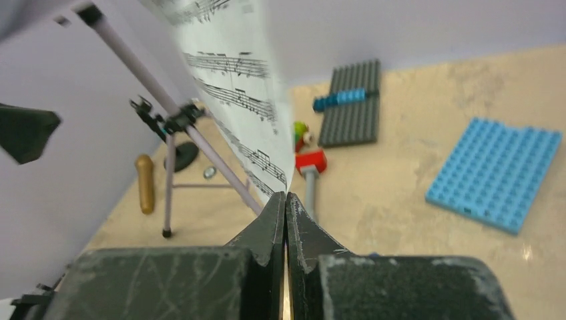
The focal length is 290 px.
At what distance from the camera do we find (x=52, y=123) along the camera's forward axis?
276mm

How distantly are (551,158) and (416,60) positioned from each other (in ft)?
1.320

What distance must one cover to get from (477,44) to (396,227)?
1.631ft

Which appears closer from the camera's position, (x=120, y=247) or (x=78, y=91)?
(x=120, y=247)

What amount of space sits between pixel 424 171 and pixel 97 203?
2.877 feet

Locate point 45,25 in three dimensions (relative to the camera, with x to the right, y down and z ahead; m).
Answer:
(-0.258, -0.147, 0.303)

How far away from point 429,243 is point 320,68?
0.576 m

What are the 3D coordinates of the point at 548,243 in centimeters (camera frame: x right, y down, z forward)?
(34.0, 10.3, 37.5)

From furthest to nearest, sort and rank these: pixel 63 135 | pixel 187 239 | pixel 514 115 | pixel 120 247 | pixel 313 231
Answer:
1. pixel 63 135
2. pixel 120 247
3. pixel 187 239
4. pixel 514 115
5. pixel 313 231

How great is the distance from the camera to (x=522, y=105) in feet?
1.713

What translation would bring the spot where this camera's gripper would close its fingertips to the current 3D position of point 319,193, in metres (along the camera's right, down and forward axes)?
(0.063, 0.033, 0.427)

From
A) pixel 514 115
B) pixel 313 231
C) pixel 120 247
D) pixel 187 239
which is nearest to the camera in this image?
pixel 313 231

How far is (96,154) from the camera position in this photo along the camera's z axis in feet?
2.765

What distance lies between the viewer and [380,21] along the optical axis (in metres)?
0.689

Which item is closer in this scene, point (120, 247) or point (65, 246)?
point (120, 247)

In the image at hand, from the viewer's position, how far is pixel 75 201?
793 mm

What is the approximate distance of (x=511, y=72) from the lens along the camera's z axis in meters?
0.581

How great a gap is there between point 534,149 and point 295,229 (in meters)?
0.514

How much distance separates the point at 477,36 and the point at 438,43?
8.0cm

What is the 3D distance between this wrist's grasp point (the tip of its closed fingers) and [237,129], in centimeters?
5.2

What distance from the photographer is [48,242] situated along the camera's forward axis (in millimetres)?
740

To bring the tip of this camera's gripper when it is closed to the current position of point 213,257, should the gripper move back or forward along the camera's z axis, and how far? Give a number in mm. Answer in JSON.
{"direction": "back", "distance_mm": 115}

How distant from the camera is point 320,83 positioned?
0.829 m

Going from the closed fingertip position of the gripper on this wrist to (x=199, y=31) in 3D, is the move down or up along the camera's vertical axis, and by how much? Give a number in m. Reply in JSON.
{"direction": "up", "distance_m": 0.092}

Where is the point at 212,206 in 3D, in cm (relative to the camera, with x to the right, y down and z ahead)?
(-17.6, 9.9, 67.5)

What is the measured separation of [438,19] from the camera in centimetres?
64.6

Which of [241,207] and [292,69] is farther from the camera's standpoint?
[292,69]
